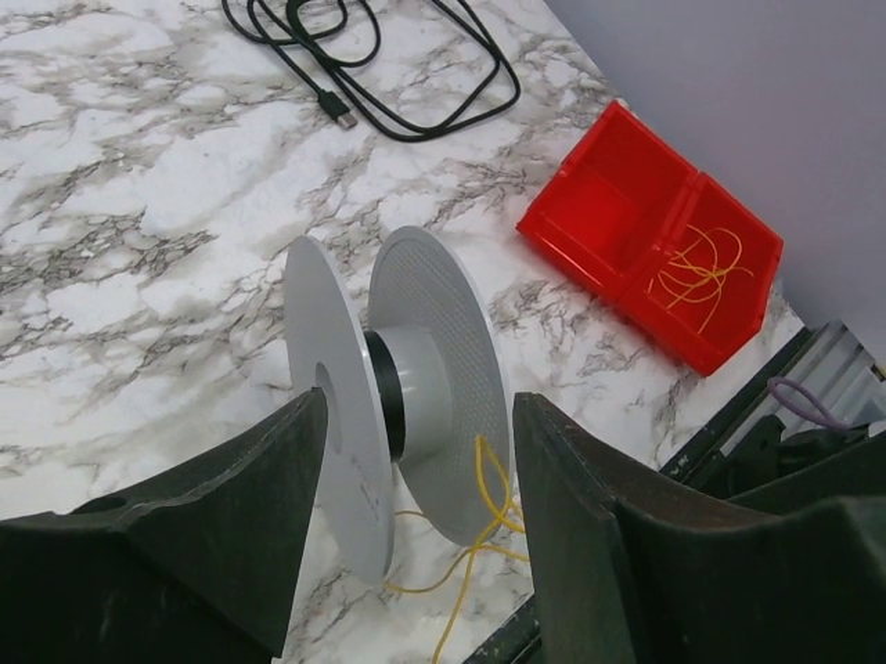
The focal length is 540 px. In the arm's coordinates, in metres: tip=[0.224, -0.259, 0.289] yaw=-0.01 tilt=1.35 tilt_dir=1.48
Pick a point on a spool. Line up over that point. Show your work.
Spool: pixel (413, 383)
Spot straight below the gripper: (304, 527)
Gap right in the image ≈ 0.027 m
Gap up in the image ≈ 0.048 m
Image right, in the arm's axes = (cos(yaw), sin(yaw)) = (cos(-0.01), sin(-0.01)) = (1.000, -0.010)
Image up, in the arm's axes = (-sin(yaw), cos(yaw)) = (0.010, 1.000)
Move = gap right × image right + gap up × image up = 0.027 × (1.000, -0.010) + 0.048 × (0.010, 1.000) = (0.027, 0.048) m
Goal = tip + move = (0.224, -0.259) + (0.027, 0.048) = (0.251, -0.211) m
Length of the move = √(0.027² + 0.048²) = 0.055 m
Lined up before moving (within 0.02 m)? 0.055 ≥ 0.02, so no
